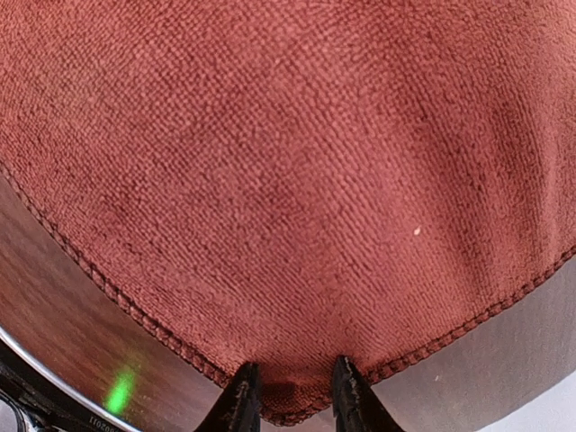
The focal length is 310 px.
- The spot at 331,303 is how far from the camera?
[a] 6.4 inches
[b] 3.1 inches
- b
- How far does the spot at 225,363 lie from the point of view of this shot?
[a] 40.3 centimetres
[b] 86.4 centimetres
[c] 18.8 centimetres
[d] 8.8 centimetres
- d
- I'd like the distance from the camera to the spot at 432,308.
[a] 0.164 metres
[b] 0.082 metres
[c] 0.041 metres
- b
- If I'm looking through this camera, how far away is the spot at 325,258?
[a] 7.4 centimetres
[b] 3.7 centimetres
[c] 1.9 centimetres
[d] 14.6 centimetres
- a
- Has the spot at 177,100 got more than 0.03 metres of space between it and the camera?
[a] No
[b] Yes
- b
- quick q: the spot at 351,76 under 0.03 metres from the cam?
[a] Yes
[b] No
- b
